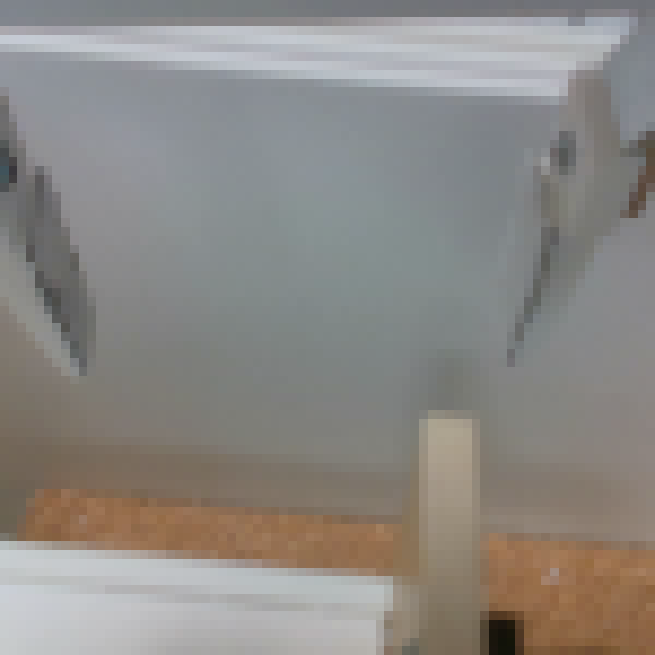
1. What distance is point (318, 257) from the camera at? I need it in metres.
0.328 metres.
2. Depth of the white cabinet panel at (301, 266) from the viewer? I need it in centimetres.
33.1 centimetres.
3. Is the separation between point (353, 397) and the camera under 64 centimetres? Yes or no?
Yes.
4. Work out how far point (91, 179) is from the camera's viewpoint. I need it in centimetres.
31.5 centimetres.
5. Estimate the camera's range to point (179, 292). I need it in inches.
13.6 inches.
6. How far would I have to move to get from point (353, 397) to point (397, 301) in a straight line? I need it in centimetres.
5.4 centimetres.
